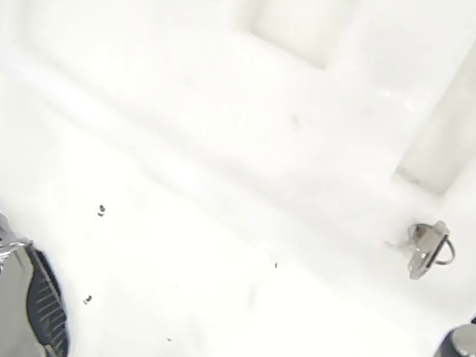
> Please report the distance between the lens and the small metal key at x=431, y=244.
6.8 inches
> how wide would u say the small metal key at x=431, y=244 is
0.7 inches
